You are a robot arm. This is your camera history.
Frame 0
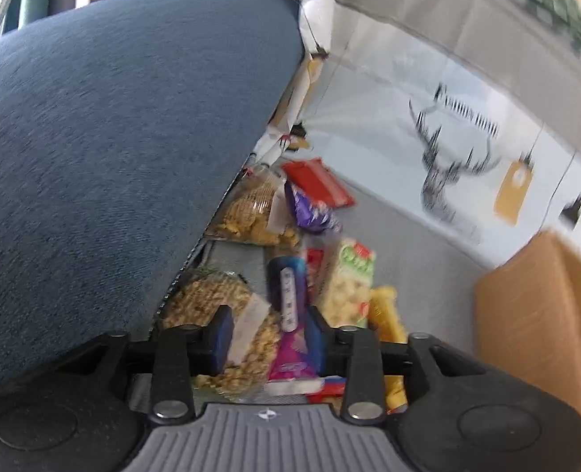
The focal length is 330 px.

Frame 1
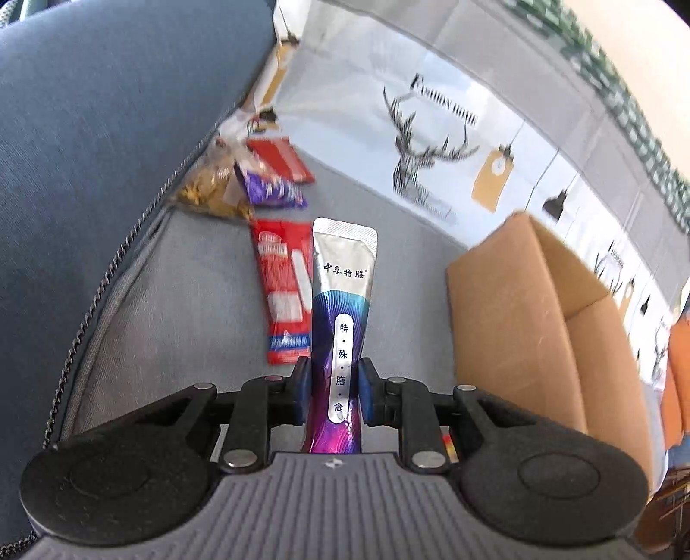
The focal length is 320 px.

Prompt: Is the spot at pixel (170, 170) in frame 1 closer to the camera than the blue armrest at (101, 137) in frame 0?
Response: No

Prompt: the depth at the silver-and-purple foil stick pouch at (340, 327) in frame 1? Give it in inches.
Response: 5.9 in

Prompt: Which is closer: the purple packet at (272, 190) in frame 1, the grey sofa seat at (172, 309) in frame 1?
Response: The grey sofa seat

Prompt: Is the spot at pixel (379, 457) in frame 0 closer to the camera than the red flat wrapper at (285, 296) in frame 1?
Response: Yes

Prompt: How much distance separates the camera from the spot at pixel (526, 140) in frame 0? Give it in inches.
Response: 17.9 in

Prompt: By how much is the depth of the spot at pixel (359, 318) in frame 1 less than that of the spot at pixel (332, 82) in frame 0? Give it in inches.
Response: 12.0 in

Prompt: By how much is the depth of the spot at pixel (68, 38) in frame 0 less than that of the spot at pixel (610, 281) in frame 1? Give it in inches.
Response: 19.4 in

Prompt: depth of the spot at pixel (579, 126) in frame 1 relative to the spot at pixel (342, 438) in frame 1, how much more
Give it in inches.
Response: 11.8 in

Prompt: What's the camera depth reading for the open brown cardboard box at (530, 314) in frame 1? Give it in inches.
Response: 9.7 in

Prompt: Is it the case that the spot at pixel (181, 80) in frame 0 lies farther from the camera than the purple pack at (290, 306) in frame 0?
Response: No

